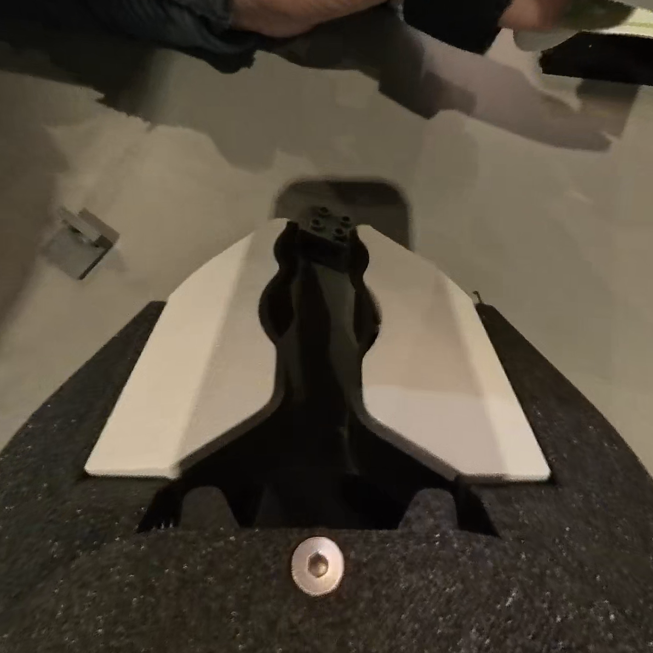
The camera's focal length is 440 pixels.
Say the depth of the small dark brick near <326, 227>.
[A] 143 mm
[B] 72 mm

[A]

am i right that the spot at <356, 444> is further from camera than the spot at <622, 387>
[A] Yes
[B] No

[B]

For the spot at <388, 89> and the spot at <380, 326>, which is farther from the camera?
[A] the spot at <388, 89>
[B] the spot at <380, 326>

[A]

